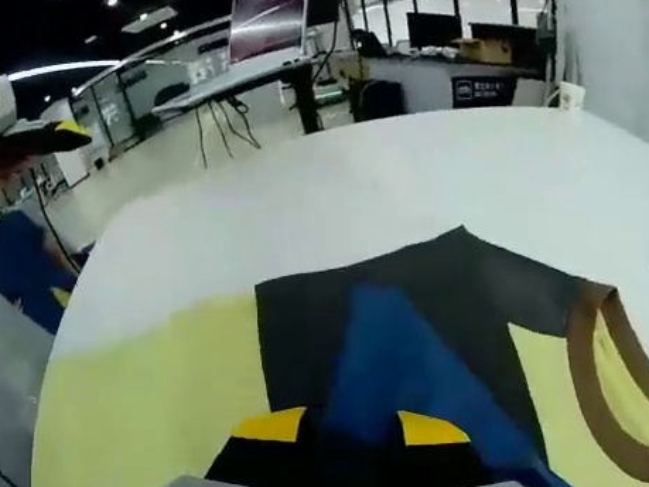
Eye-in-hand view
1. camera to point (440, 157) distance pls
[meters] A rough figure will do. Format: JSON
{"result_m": 0.33}
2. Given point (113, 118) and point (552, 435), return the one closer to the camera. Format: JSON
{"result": "point (552, 435)"}
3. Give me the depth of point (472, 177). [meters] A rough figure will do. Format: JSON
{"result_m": 0.28}
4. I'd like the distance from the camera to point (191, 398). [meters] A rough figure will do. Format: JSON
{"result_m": 0.14}
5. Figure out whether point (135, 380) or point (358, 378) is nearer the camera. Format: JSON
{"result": "point (358, 378)"}
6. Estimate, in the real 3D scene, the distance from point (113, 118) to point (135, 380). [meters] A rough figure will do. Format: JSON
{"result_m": 6.34}
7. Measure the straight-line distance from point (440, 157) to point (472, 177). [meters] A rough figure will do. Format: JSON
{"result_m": 0.06}
